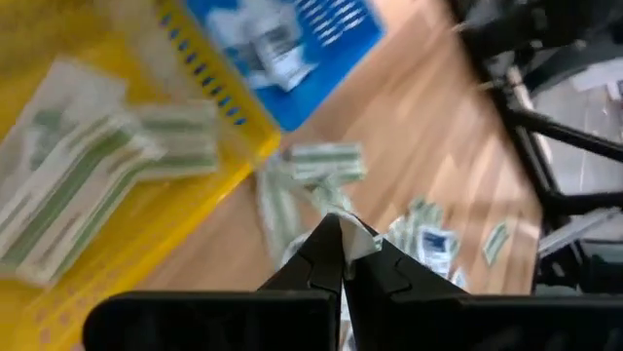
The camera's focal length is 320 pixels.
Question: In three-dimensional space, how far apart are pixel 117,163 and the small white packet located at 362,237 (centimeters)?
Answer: 13.2 cm

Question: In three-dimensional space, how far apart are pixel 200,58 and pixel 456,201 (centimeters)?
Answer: 36.3 cm

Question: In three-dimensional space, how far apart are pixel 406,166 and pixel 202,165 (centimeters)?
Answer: 24.4 cm

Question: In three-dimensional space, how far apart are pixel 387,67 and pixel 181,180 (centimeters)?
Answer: 27.3 cm

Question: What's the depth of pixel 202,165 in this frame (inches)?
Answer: 6.9 in

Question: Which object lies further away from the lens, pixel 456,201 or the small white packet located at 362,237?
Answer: pixel 456,201

